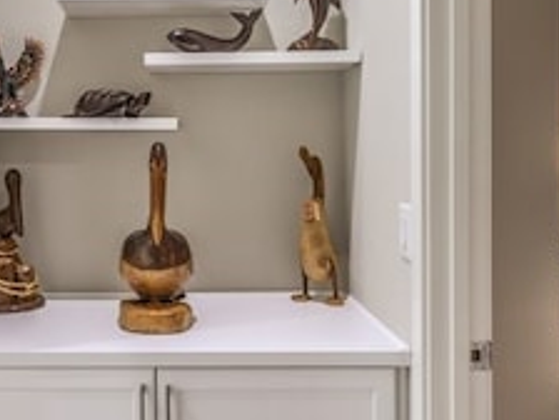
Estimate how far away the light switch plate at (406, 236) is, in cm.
165.5
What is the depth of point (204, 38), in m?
2.143
